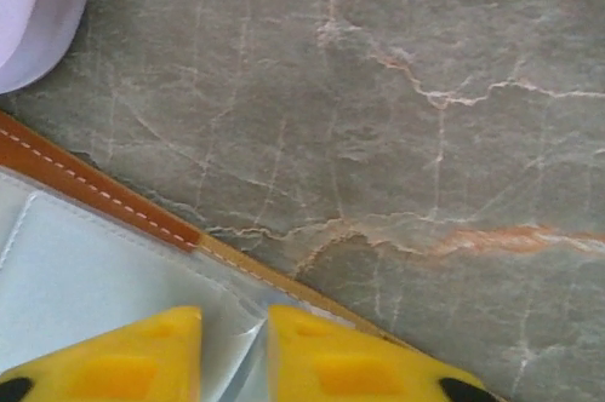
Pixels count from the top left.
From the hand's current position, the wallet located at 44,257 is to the left.
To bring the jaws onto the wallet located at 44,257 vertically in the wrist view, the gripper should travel 1.2 centimeters up.
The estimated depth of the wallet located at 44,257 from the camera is 9.4 centimeters.
